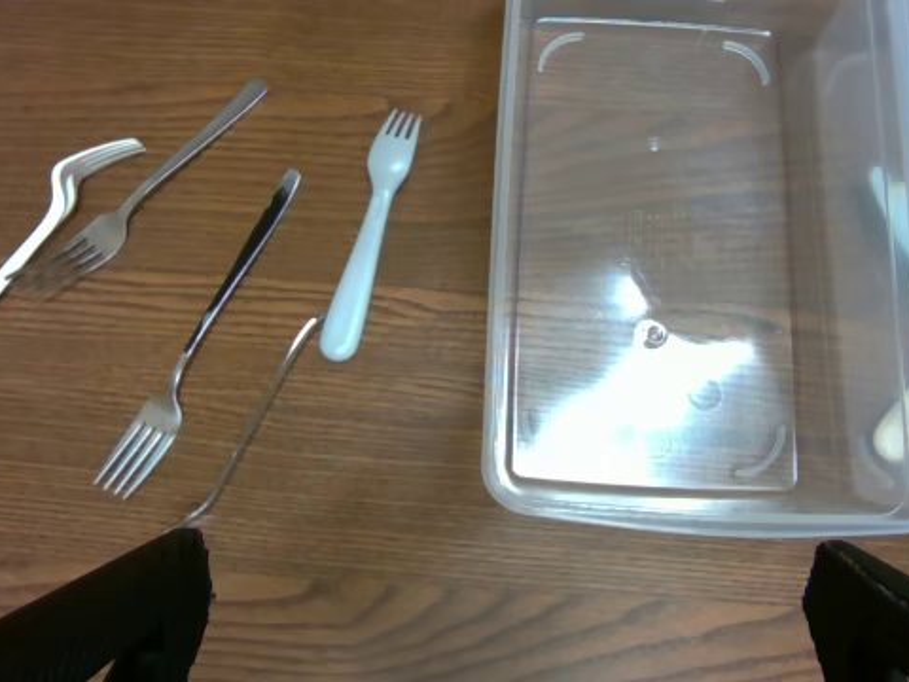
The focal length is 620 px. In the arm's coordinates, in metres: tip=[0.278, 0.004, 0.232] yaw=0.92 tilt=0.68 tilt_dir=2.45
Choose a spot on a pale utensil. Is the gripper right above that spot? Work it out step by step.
Pale utensil: pixel (86, 161)
Where the gripper would land: (496, 507)
Offset right in the picture ≈ -0.247 m
Offset up in the picture ≈ 0.195 m
Picture right, in the arm's axes = (cos(yaw), sin(yaw)) = (cos(0.92), sin(0.92)) = (0.606, 0.796)
Picture up, in the arm's axes = (-sin(yaw), cos(yaw)) = (-0.796, 0.606)
Move = offset right * picture right + offset up * picture up = -0.247 * (0.606, 0.796) + 0.195 * (-0.796, 0.606) = (-0.305, -0.078) m
Goal = tip + move = (0.278, 0.004) + (-0.305, -0.078) = (-0.027, -0.074) m
Length of the move = sqrt((-0.305)^2 + (-0.078)^2) = 0.315 m
Lined up (within 0.02 m)? 0.315 >= 0.02, so no
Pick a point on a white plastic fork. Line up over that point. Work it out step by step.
White plastic fork: pixel (389, 161)
Where the gripper would land: (496, 507)
Offset right in the picture ≈ -0.067 m
Offset up in the picture ≈ 0.199 m
Picture right, in the arm's axes = (cos(yaw), sin(yaw)) = (cos(0.92), sin(0.92)) = (0.606, 0.796)
Picture up, in the arm's axes = (-sin(yaw), cos(yaw)) = (-0.796, 0.606)
Move = offset right * picture right + offset up * picture up = -0.067 * (0.606, 0.796) + 0.199 * (-0.796, 0.606) = (-0.199, 0.067) m
Goal = tip + move = (0.278, 0.004) + (-0.199, 0.067) = (0.079, 0.071) m
Length of the move = sqrt((-0.199)^2 + 0.067^2) = 0.210 m
Already lined up (within 0.02 m)? 0.210 >= 0.02, so no
